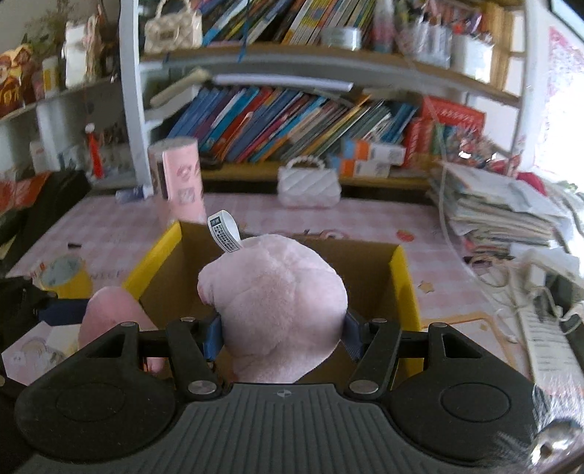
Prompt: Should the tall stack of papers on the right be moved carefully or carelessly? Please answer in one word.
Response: Carefully

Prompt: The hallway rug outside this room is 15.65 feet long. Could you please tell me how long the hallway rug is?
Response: The hallway rug is 15.65 feet long.

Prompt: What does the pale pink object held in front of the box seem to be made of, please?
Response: It seems to be made of soft, fluffy plush fabric.

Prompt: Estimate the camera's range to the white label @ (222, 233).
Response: roughly 0.122 meters

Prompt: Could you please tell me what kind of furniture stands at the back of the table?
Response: A shelf of books

